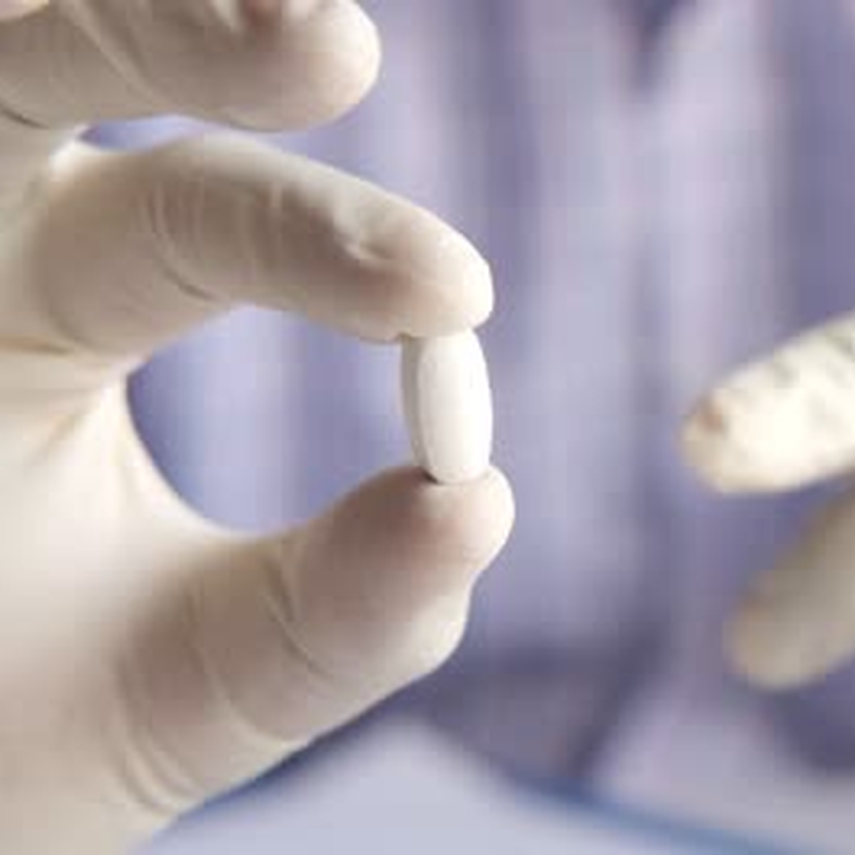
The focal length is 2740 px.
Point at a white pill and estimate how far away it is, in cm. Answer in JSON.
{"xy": [448, 406], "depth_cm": 34.3}
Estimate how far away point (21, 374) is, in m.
0.393
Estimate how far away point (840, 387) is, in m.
0.478
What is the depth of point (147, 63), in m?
0.332
